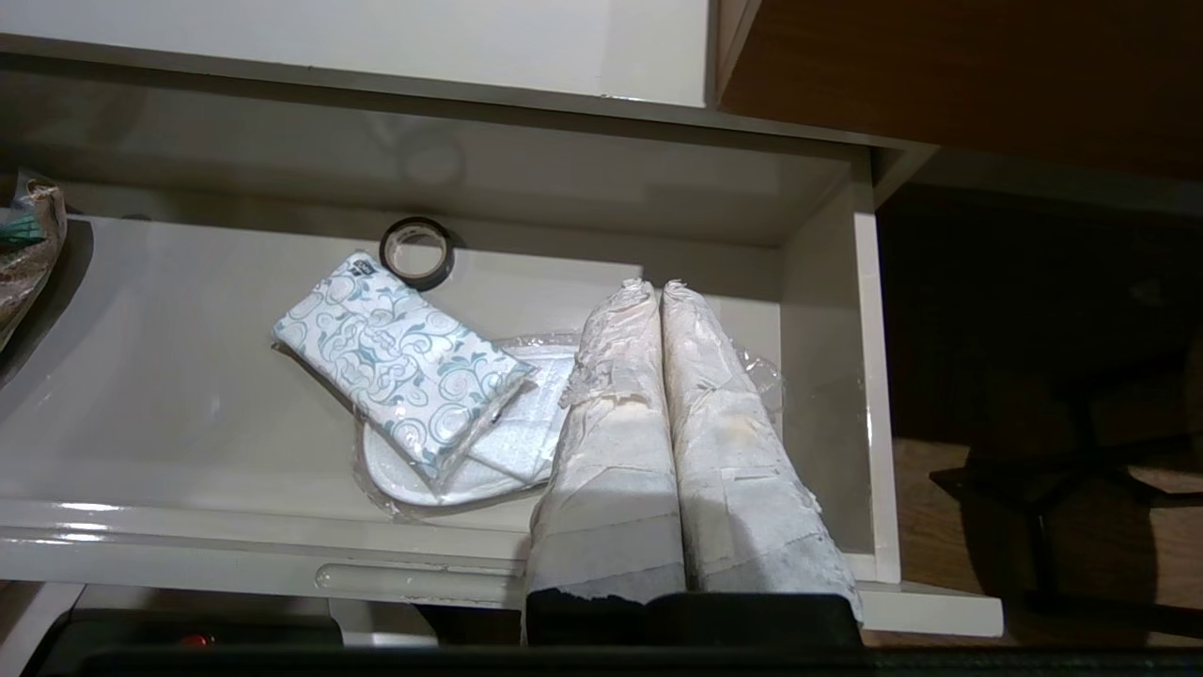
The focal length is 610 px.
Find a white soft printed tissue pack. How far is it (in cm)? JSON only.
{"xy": [424, 377], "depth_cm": 43.5}
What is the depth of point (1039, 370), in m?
0.946
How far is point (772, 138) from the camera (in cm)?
40.2
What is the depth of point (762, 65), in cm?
31.8
